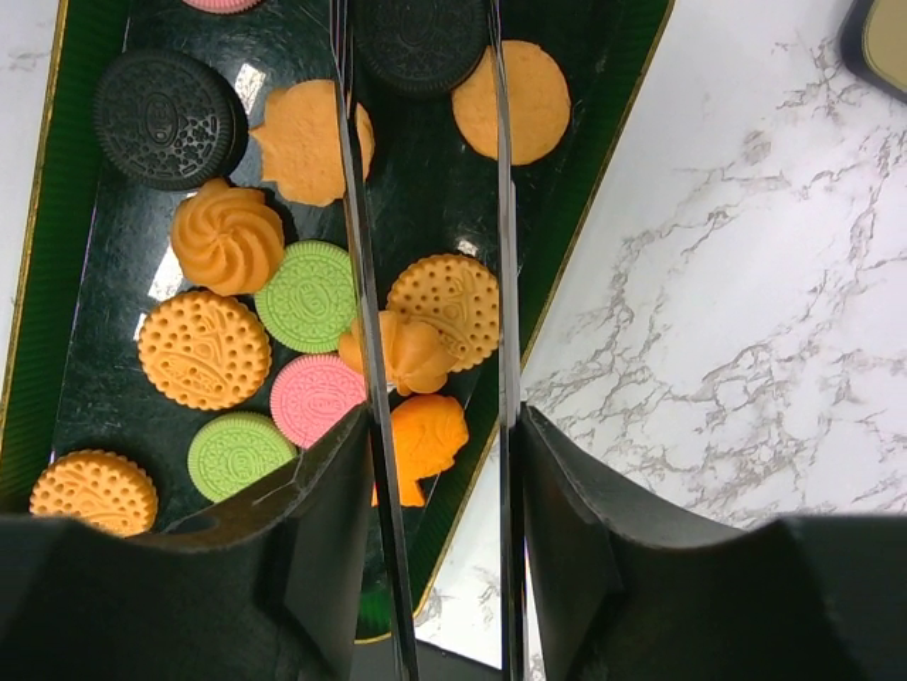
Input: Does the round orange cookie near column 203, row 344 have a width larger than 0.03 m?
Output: yes
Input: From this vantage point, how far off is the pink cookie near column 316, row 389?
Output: roughly 0.225 m
